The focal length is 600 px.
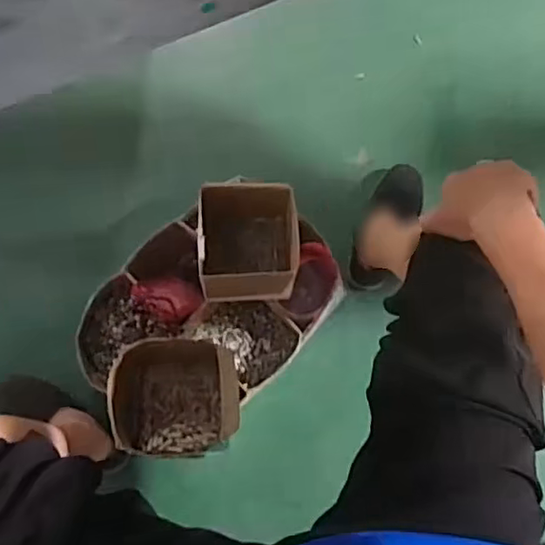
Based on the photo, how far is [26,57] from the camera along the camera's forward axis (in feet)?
1.260

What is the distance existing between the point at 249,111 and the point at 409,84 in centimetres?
31.4

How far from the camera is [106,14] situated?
37.5 centimetres

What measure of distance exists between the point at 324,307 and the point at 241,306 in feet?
0.457

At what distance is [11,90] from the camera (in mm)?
411

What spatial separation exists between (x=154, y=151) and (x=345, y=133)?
33.5cm

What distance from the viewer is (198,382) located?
0.824 m

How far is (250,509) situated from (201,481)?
9.2 centimetres

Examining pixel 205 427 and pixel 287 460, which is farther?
pixel 287 460

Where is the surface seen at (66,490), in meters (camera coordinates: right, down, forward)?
(-0.181, 0.192, 0.516)

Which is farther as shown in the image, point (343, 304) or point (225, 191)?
point (343, 304)

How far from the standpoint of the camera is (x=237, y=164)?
1.055m

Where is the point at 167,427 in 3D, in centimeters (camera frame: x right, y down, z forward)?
(-14.4, 21.4, 81.1)

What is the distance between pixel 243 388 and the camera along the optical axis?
856 millimetres

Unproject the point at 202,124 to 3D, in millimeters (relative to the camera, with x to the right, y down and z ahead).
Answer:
(-119, -251, 1027)

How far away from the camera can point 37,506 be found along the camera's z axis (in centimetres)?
48.9

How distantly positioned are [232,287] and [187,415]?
192mm

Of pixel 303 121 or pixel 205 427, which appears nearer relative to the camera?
pixel 205 427

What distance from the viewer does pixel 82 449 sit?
0.794 meters

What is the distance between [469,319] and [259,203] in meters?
0.375

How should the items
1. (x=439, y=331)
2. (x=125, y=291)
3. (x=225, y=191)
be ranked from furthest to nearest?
(x=125, y=291) → (x=225, y=191) → (x=439, y=331)

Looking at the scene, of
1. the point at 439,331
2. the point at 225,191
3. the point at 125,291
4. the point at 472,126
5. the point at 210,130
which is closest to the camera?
the point at 439,331

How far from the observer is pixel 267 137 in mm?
1052
